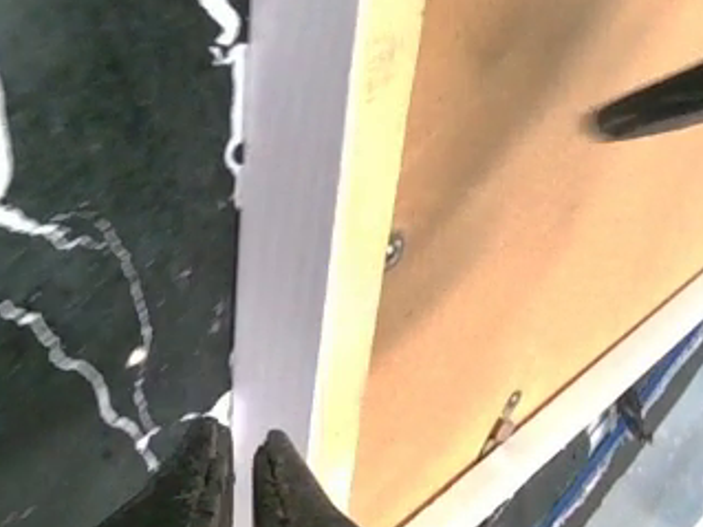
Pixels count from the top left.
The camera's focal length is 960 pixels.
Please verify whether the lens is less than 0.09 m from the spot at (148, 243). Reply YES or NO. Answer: NO
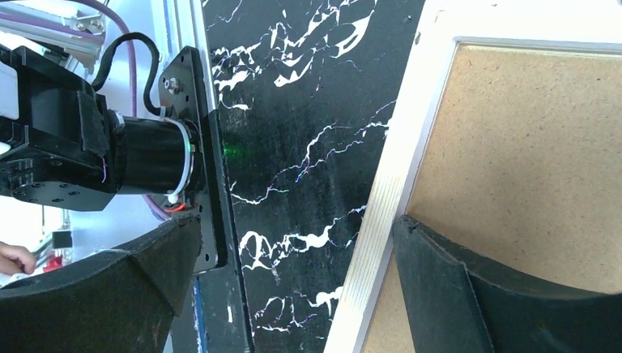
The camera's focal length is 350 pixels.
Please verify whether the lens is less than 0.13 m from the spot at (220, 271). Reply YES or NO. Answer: NO
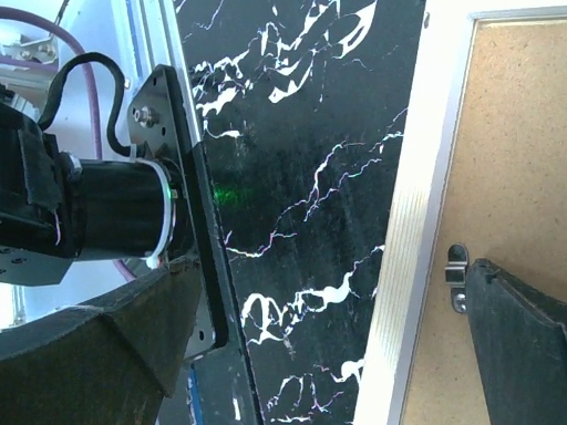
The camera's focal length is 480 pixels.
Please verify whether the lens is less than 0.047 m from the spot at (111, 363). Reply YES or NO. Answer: NO
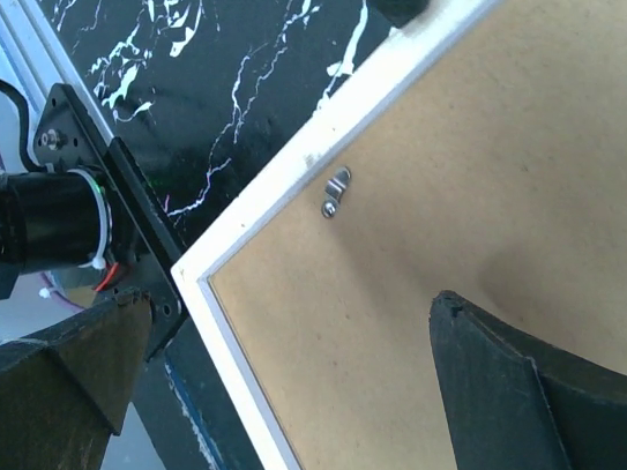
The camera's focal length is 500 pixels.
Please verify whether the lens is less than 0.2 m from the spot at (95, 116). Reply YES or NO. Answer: NO
